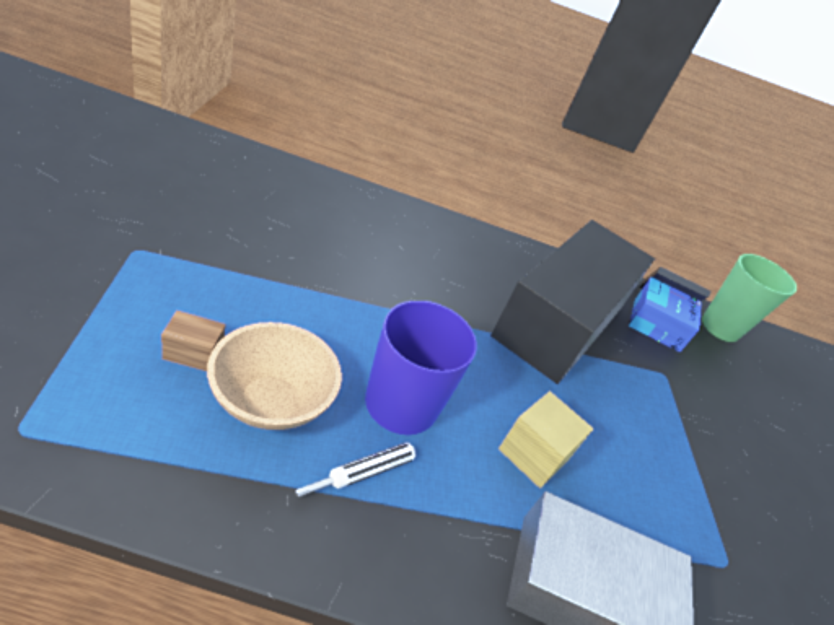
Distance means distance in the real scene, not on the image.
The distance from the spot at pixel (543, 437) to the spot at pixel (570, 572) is 114 millimetres.
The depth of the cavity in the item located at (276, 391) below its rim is 39 millimetres.
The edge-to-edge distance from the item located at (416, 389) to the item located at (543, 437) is 60 millimetres.
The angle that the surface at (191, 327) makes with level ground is 0 deg.
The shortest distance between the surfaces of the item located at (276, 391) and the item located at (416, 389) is 29 millimetres.
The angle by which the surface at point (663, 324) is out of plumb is 1 deg.
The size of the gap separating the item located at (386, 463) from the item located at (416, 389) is 15 millimetres.
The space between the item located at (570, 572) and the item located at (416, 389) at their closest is 110 millimetres.
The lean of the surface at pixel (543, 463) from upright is 0 deg.
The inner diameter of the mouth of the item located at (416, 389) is 78 millimetres.
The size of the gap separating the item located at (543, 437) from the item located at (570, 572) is 36 millimetres.
